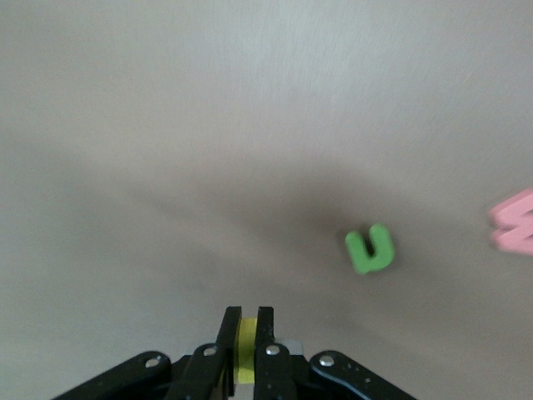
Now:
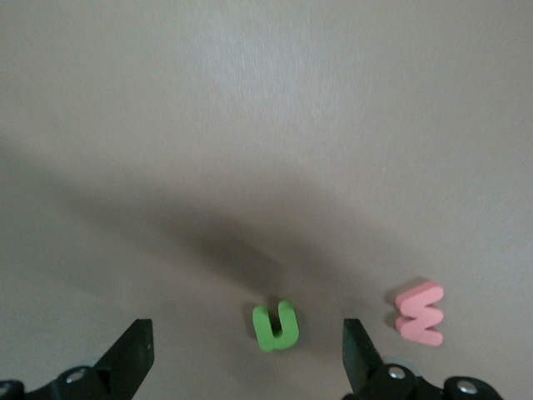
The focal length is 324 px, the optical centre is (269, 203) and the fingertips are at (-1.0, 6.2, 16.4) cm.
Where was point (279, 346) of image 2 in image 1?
[375, 267]
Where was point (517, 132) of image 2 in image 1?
out of view
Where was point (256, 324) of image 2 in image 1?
[350, 250]
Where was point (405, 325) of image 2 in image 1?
[504, 236]
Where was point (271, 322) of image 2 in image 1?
[366, 245]
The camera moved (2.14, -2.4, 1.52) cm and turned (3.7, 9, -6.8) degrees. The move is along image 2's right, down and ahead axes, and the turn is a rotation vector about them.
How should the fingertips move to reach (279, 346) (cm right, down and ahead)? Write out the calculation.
Same point in image 1: (375, 267)
Lens distortion: small
With the camera's turn undone = (375, 267) rotated by (-3.7, -9, 6.8) degrees = (313, 295)
Shift in y = 295 - 346 = -51 px
Pixels from centre = 295 - 203 = 92 px
Depth = (focal length * move down - pixels from centre * move ahead) / shift = (324 * (-2.4) - 92 * 1.52) / (-51) = (-777.6 - 139.84) / (-51) = -917.44 / (-51) = 18.0 cm
Right of the camera = (x - centre x) * depth / focal length = (279 - 269) * 18.0 / 324 = 0.6 cm
Down from the camera = (y - centre y) * depth / focal length = (346 - 203) * 18.0 / 324 = 7.9 cm
Offset = (right, down, depth) - fingertips = (0.6, 7.9, 18.0) - (-1.0, 6.2, 16.4) = (1.6, 1.7, 1.6) cm
Would closing now pinch that exact spot? no
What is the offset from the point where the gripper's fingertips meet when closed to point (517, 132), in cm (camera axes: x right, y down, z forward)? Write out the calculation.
Same point in image 1: out of view, so can't triangulate
Estimated depth ~ 16.5 cm
Right of the camera ~ 12.8 cm
Down from the camera ~ -3.6 cm
Offset = (right, down, depth) - fingertips = (12.8, -3.6, 16.5) - (-1.0, 6.2, 16.4) = (13.8, -9.8, 0.1) cm
Would closing now pinch that exact spot? no
